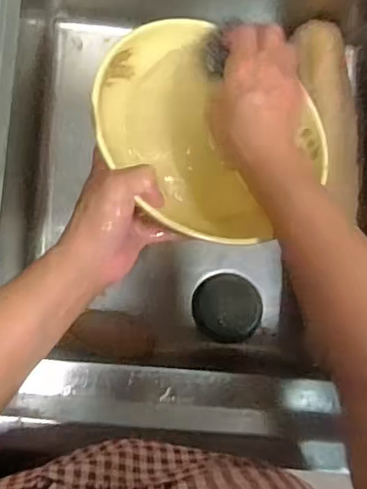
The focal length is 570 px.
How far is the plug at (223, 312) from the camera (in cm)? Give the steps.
Opposite edges: (191, 308), (263, 308)
True size: about 8.6 cm
Apparent size = 263 - 191 = 72 px
Distance from the camera = focal length * true size / apparent size = 570 * 8.6 / 72 = 68.1 cm
